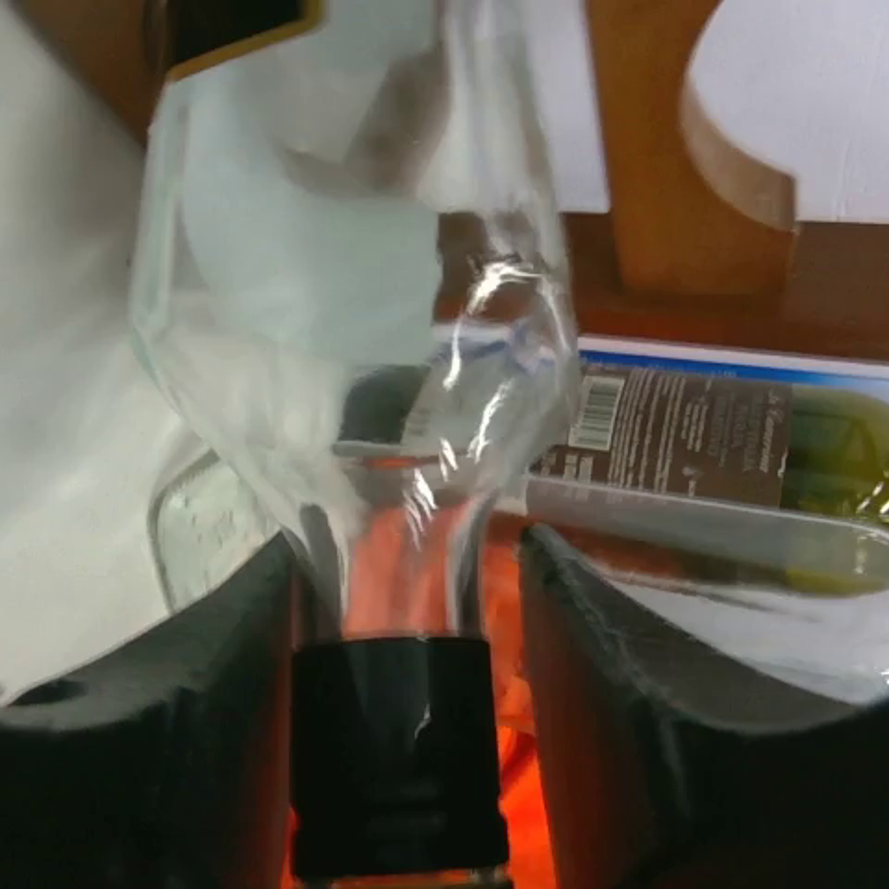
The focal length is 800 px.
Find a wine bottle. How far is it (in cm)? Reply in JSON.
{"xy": [808, 449], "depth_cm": 25.2}
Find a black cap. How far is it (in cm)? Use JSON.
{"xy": [393, 695], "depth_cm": 11.1}
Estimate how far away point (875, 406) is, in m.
0.26
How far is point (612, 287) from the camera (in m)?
0.19
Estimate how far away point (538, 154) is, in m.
0.14
